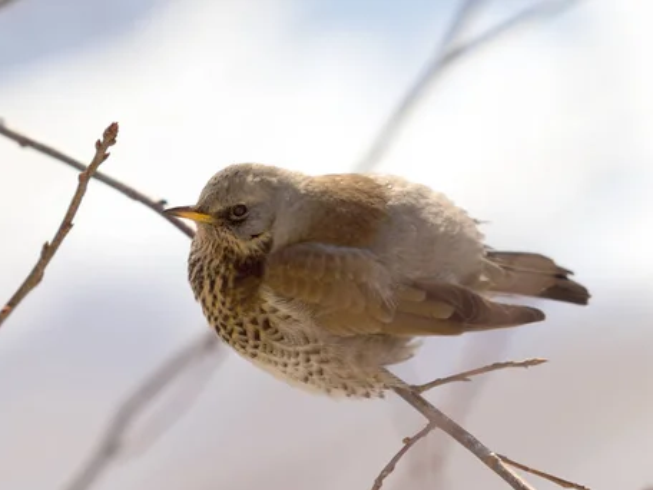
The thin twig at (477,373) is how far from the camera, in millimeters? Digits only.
742

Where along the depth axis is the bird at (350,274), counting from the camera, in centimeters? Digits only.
80

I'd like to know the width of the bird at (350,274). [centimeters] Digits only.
12

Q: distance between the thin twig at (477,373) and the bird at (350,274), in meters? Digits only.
0.09

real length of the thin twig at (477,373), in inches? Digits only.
3

